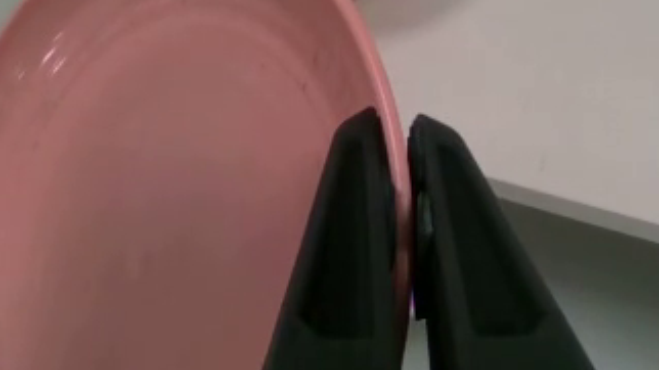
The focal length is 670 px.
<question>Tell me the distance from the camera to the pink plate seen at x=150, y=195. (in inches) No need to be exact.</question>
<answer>7</answer>
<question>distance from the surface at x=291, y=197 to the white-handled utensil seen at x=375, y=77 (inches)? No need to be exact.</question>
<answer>Not found.</answer>
